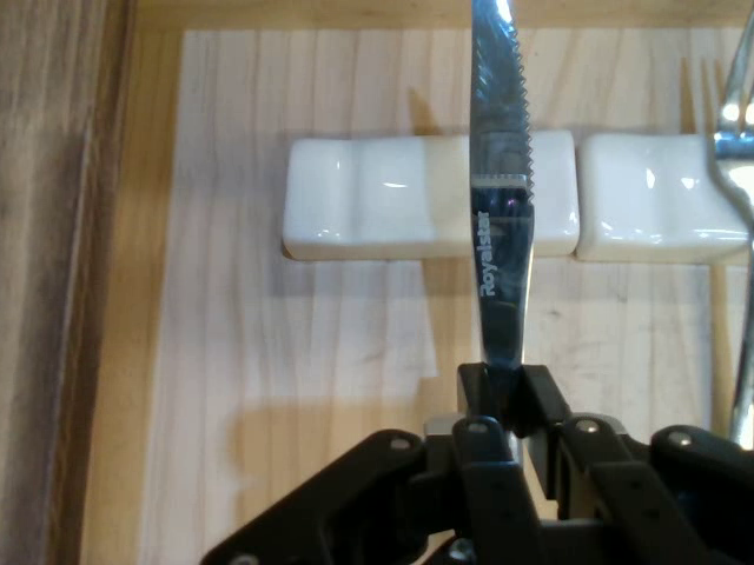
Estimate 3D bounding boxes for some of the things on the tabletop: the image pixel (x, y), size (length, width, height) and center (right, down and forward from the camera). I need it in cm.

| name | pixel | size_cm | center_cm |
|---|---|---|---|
| white ceramic cutlery rest | [646, 198] | [5.4, 4.4, 1.9] | [9.9, -2.9, 25.6] |

